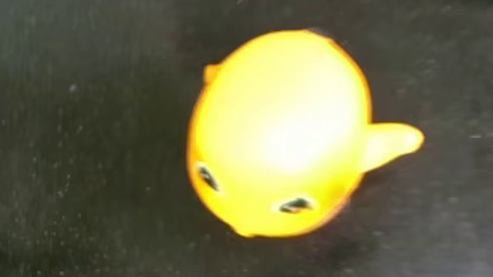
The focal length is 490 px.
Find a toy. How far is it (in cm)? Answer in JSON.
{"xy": [286, 142], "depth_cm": 14.2}
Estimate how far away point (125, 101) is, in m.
0.29
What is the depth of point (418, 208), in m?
0.27
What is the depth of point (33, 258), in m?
0.28
